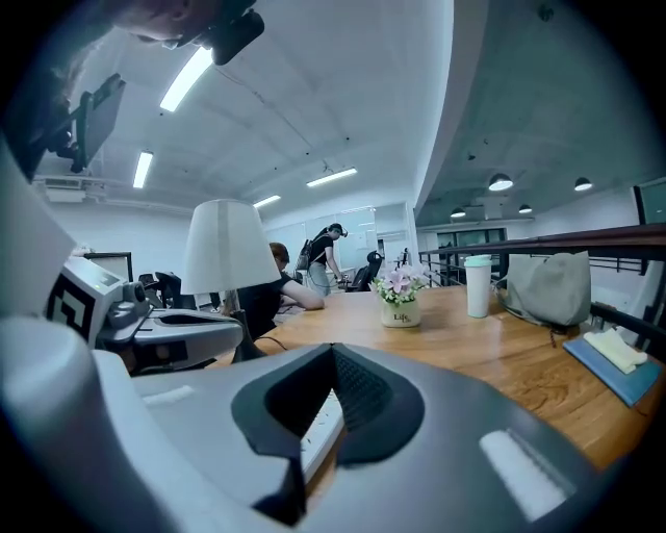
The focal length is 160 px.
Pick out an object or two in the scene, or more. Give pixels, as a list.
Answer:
- strip (319, 421)

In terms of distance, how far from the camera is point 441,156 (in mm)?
1511

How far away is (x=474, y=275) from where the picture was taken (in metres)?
0.38

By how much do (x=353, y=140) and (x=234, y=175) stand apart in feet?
10.78

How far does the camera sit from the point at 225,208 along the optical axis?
0.24 metres

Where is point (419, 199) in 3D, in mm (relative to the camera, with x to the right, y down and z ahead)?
(1948, -1507, 3094)

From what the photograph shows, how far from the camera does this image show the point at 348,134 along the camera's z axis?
2831 millimetres

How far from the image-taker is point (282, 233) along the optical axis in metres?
5.07

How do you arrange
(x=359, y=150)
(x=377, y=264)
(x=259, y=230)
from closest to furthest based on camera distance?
(x=259, y=230) < (x=377, y=264) < (x=359, y=150)

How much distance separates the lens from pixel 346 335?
1.449ft

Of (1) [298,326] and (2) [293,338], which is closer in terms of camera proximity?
(2) [293,338]

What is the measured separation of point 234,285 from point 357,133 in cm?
395.1

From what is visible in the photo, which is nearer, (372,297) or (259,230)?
(259,230)

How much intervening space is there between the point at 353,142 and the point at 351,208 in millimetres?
1752

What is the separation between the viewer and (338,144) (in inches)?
123.11

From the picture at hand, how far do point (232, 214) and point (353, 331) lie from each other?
440 mm

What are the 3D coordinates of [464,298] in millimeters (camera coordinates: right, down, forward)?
(574, 137, 559)

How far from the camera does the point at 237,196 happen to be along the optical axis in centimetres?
467.6
